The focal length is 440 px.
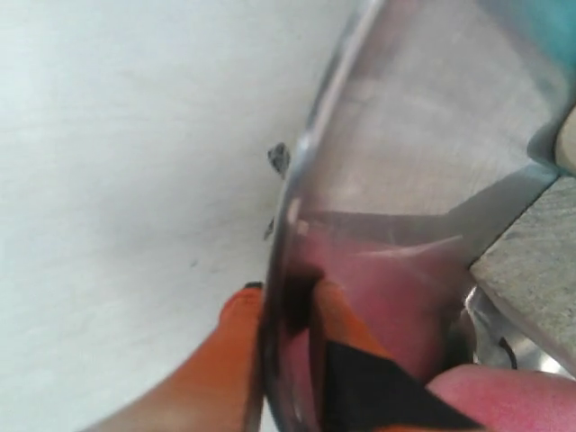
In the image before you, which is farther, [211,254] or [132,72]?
[211,254]

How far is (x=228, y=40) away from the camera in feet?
0.496

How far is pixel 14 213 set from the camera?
136mm

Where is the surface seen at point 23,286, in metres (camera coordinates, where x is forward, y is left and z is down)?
(0.144, 0.084, 0.029)

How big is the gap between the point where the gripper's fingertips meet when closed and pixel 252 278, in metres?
0.067

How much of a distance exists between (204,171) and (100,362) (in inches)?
3.13

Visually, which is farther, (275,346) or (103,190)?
(103,190)

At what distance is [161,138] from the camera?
0.493 ft

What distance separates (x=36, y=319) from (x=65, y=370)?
0.023 meters

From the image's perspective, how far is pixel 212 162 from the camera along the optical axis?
161 millimetres

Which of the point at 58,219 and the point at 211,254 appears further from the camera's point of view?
the point at 211,254

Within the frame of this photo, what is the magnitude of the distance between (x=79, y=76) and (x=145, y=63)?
0.020m

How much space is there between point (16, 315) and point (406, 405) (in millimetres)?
132

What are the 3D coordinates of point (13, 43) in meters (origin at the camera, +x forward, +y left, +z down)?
(0.124, 0.076, -0.042)

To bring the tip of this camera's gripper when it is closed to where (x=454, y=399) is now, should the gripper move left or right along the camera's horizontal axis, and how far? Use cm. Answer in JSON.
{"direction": "right", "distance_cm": 5.4}

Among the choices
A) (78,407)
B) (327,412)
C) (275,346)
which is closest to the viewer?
(327,412)

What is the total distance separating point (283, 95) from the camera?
0.549 feet

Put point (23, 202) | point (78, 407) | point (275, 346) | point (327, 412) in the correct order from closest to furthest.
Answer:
point (327, 412) < point (275, 346) < point (23, 202) < point (78, 407)

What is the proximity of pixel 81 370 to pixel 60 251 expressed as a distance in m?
0.047

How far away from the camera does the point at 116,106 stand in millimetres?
141

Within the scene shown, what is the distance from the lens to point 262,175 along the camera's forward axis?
0.566 ft

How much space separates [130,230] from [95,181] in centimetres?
2.1

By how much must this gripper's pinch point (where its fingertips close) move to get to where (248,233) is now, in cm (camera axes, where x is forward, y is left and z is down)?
(5.8, 1.7, -1.7)

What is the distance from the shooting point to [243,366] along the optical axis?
7.6cm

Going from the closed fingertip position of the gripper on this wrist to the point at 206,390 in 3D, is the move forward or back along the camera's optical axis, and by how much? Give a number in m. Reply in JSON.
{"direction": "back", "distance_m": 0.051}

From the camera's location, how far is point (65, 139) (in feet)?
0.448

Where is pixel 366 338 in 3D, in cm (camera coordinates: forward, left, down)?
(8.7, -1.6, 2.8)
